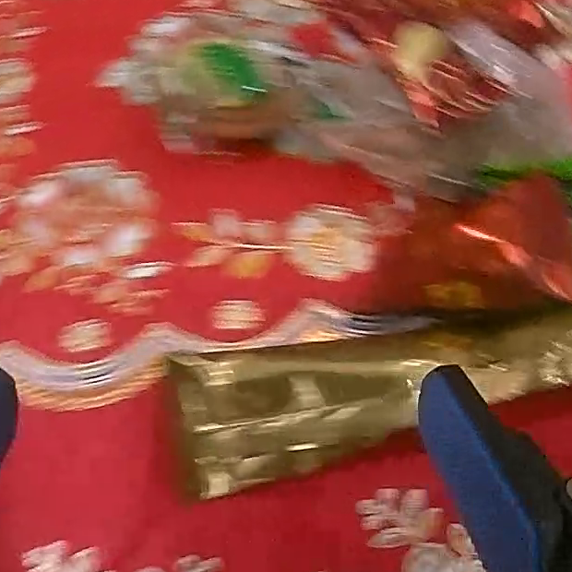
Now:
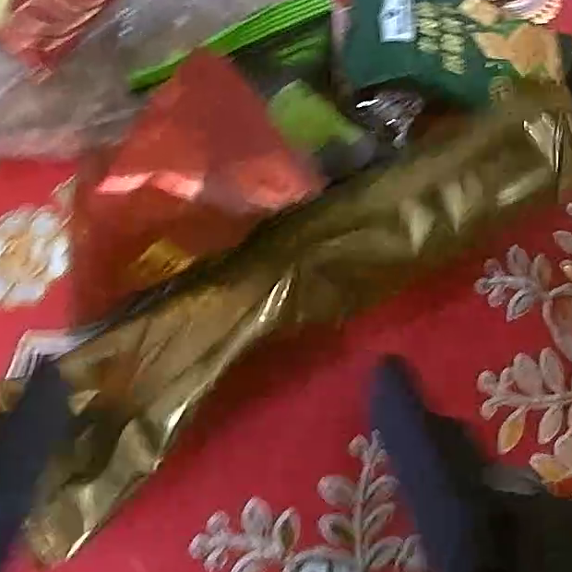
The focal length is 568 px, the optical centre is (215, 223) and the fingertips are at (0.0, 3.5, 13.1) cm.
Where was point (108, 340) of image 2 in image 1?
[380, 335]
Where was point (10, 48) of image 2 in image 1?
[411, 95]
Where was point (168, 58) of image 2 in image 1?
[512, 161]
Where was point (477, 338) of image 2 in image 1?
out of view
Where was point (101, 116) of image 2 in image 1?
[436, 173]
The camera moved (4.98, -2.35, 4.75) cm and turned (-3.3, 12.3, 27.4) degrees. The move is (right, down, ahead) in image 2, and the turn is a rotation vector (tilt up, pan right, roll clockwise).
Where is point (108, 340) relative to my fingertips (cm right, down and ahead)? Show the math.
Match in image 1: (380, 335)
Lens distortion: too large to triangulate
Depth ~ 12.1 cm
Right of the camera ~ -2.4 cm
Down from the camera ~ 2.6 cm
From the fingertips = (right, down, depth) - fingertips = (-2.4, 2.6, 12.1) - (0.0, 3.5, 13.1) = (-2.4, -0.9, -1.0) cm
Would the fingertips close on that exact spot? maybe
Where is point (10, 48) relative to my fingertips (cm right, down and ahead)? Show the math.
Match in image 1: (411, 95)
Lens distortion: too large to triangulate
Depth ~ 12.9 cm
Right of the camera ~ -5.1 cm
Down from the camera ~ -4.3 cm
From the fingertips = (right, down, depth) - fingertips = (-5.1, -4.3, 12.9) - (0.0, 3.5, 13.1) = (-5.1, -7.8, -0.2) cm
Would the fingertips close on that exact spot? no
